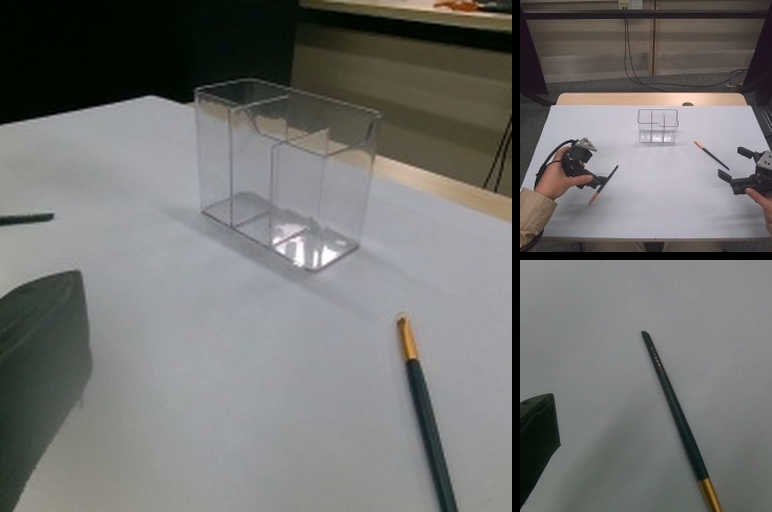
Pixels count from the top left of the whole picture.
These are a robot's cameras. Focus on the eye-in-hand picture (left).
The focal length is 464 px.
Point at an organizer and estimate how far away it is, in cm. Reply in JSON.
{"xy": [289, 171], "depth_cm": 29.2}
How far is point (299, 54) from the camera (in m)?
1.714
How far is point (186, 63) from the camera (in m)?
1.194
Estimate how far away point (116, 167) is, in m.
0.458
